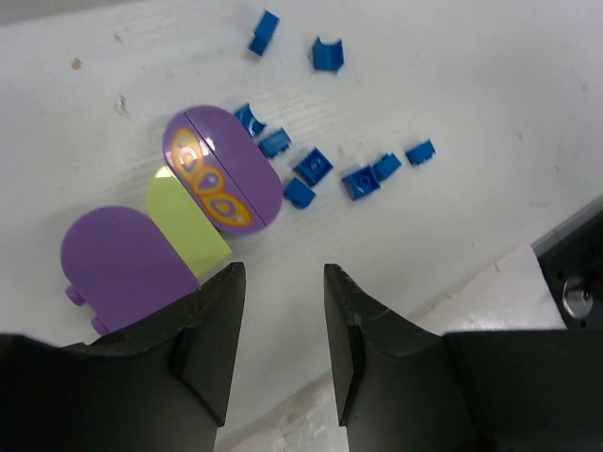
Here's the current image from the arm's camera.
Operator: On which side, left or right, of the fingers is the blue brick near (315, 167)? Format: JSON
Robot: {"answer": "right"}
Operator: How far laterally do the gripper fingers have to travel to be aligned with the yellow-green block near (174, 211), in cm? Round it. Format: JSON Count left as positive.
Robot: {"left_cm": 5}
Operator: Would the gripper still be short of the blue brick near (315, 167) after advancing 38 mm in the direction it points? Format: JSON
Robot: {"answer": true}
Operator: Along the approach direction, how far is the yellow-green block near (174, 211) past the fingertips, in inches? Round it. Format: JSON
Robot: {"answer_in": 1}
